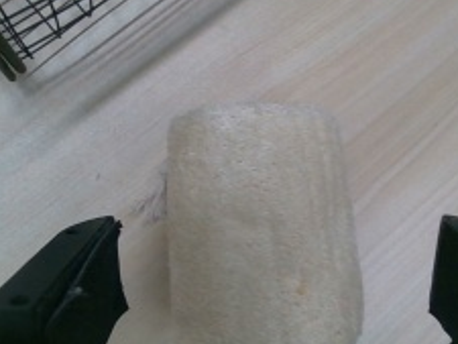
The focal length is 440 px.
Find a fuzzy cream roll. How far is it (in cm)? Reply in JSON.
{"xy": [261, 249], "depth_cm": 12.5}
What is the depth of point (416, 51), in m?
0.20
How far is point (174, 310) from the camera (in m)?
0.14
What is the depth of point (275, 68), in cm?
18.6
